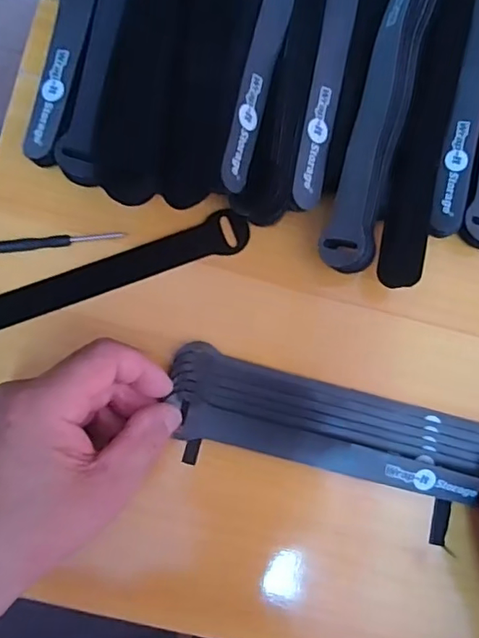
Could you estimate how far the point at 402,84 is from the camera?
0.297 meters

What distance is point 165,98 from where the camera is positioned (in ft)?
0.935

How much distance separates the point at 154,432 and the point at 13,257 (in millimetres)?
137

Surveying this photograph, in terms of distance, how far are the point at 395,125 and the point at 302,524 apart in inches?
16.83

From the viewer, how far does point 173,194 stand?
0.283 metres

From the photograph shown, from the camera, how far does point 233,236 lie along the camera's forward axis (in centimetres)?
33.3

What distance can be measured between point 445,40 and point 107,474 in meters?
0.299

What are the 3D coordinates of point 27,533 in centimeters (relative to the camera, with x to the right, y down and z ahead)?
(-9.5, 9.8, 24.9)

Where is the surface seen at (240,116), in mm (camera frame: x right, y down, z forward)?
(2, -108, 297)

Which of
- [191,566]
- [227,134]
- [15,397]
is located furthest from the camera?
[191,566]

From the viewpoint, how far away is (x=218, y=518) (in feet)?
1.946

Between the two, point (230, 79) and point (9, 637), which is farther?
point (9, 637)

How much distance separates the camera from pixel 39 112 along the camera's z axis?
1.071 feet

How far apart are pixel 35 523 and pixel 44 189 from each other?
7.57 inches

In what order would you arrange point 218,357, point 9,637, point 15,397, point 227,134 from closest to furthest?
point 15,397, point 227,134, point 218,357, point 9,637

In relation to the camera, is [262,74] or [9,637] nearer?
[262,74]

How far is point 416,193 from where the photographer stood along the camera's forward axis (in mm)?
301

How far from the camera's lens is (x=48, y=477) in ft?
0.827

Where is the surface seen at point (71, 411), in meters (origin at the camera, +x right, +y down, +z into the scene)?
(-0.079, 0.045, 0.264)

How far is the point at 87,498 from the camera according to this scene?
0.261 meters

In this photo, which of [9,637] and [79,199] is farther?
[9,637]

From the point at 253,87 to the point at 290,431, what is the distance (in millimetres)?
197
